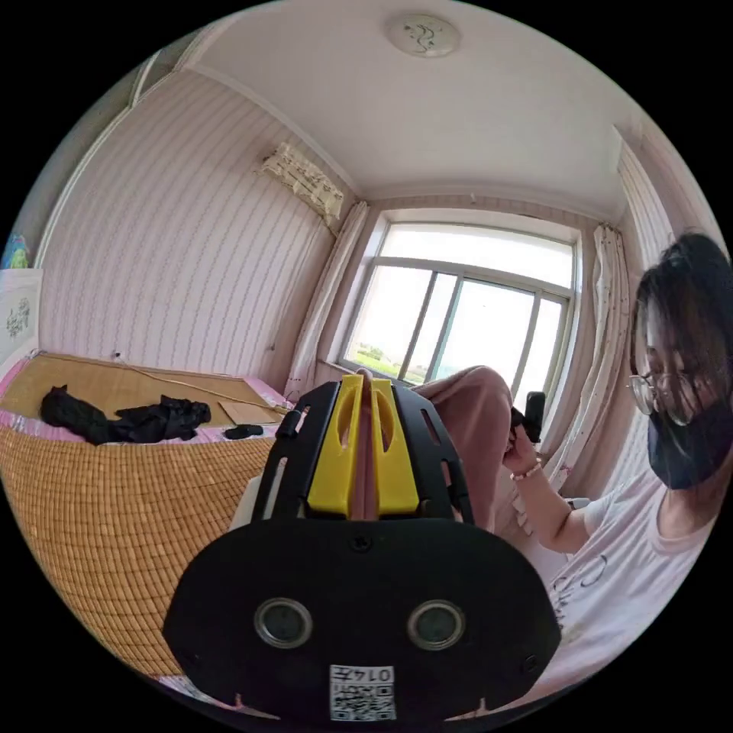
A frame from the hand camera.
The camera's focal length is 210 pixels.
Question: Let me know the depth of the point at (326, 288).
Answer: The depth is 234.4 cm.

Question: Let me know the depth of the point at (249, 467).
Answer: The depth is 77.8 cm.

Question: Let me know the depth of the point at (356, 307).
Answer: The depth is 250.4 cm.

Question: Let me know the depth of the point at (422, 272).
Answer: The depth is 219.9 cm.

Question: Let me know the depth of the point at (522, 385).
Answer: The depth is 156.4 cm.

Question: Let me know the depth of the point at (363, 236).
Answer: The depth is 239.6 cm.

